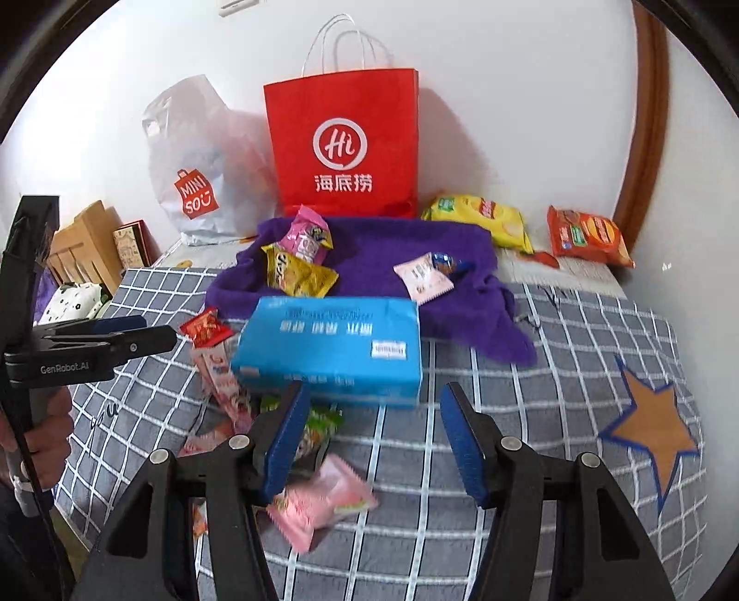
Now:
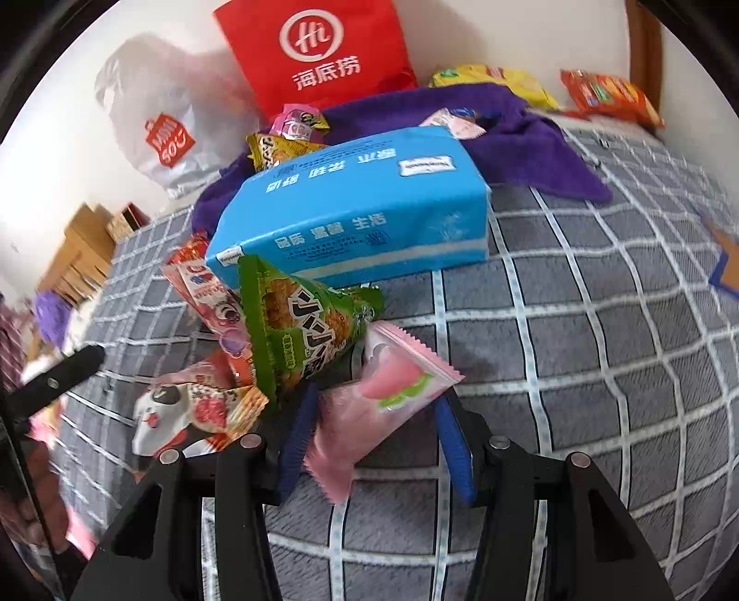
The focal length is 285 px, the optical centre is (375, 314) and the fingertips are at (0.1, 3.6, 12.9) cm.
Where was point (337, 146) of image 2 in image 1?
[335, 301]
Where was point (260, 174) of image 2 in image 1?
[274, 299]
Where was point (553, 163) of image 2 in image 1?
[492, 335]
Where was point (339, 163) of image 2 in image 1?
[333, 325]
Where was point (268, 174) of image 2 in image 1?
[282, 307]
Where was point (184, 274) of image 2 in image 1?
[208, 362]
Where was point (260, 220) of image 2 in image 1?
[273, 355]
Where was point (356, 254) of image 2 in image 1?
[332, 391]
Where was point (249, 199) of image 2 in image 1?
[266, 327]
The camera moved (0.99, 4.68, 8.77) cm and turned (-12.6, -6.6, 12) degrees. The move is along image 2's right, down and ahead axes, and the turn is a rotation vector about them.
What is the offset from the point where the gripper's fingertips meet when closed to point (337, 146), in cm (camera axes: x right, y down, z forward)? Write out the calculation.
Same point in image 1: (335, 301)
Lens distortion: too large to triangulate
Depth by eye ≈ 15.9 cm
Right of the camera ≈ -2.4 cm
Down from the camera ≈ -10.8 cm
Offset = (right, down, depth) − fingertips = (-2.4, -10.8, 15.9) − (0.1, 3.6, 12.9) = (-2.5, -14.4, 3.0) cm
Between the fingers? no
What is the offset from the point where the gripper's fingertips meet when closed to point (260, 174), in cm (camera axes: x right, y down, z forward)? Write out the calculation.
Same point in image 1: (274, 299)
Lens distortion: too large to triangulate
Depth by eye ≈ 17.2 cm
Right of the camera ≈ -8.2 cm
Down from the camera ≈ -9.9 cm
Offset = (right, down, depth) − fingertips = (-8.2, -9.9, 17.2) − (0.1, 3.6, 12.9) = (-8.3, -13.5, 4.3) cm
Between the fingers? no
